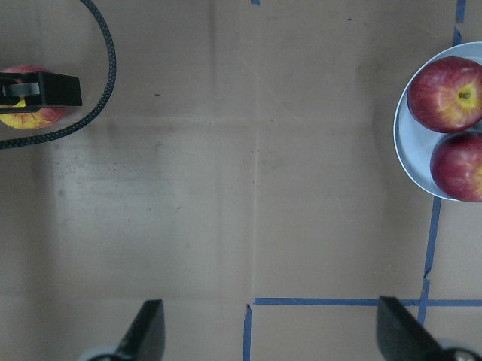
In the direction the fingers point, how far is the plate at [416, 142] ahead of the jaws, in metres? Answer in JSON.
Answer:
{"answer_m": 0.266}
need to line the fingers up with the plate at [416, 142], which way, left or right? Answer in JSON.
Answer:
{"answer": "right"}
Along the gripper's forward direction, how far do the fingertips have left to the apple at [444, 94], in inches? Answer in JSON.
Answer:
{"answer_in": 7.9}
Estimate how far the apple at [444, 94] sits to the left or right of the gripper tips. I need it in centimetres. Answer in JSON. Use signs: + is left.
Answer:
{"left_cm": -19.0}
